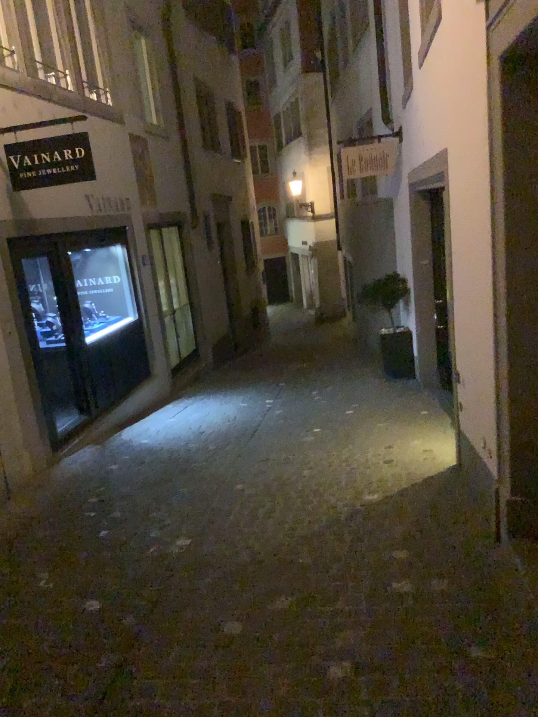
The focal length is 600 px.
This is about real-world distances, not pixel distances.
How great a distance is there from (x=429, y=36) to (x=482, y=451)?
2.96 m

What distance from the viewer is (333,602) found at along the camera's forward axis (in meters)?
2.78

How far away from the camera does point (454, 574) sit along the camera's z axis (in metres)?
2.91

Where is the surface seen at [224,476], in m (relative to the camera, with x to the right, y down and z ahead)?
(-0.35, 1.01, 4.80)

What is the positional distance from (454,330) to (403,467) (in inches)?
43.2

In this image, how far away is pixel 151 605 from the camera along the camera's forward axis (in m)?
2.94

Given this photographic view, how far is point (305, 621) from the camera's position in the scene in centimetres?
265

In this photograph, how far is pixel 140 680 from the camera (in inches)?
94.7

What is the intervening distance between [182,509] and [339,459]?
1.31 metres

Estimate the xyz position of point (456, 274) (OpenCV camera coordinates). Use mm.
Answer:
(1136, -458, 3592)

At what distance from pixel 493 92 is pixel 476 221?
636 mm

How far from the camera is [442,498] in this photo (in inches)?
148

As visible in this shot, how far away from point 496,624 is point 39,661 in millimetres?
1932

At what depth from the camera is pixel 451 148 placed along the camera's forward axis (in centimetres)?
345

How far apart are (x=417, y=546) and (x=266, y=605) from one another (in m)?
0.92

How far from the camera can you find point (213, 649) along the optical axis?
2.54 m

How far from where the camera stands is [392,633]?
8.22 feet

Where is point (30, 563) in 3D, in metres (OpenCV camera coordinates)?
(-1.37, 1.23, 3.47)
